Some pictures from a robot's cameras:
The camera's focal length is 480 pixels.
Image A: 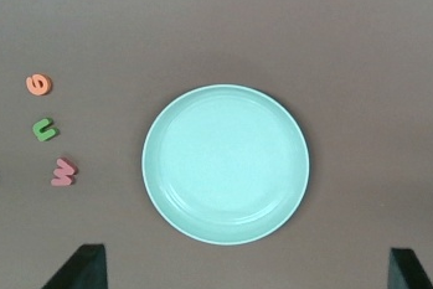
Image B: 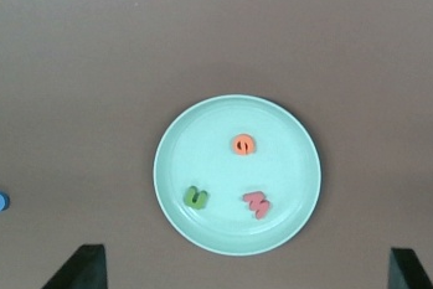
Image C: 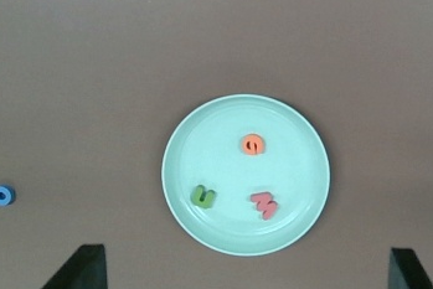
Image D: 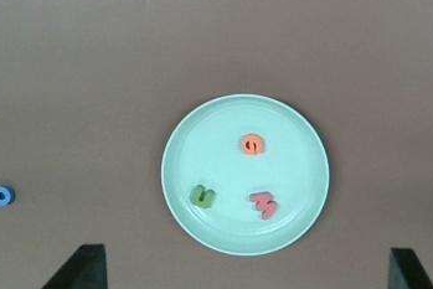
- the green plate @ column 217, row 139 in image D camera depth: 580 mm.
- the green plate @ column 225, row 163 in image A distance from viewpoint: 590 mm.
